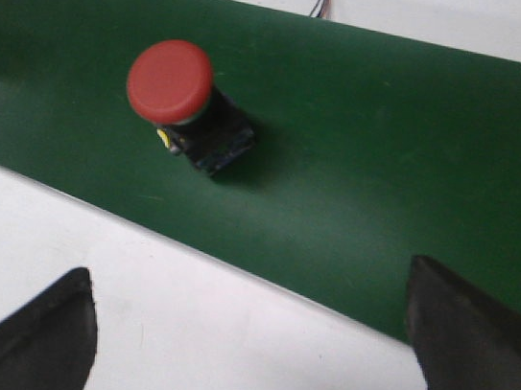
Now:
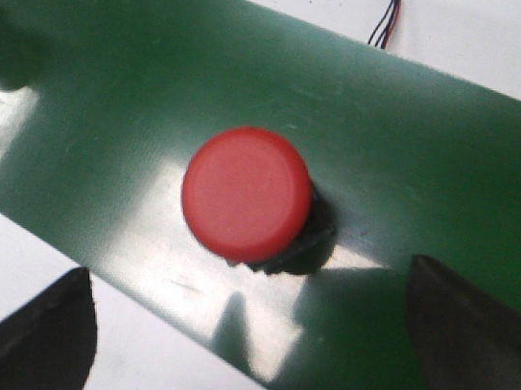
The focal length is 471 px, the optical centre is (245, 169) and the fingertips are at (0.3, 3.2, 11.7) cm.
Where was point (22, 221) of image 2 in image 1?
[20, 169]
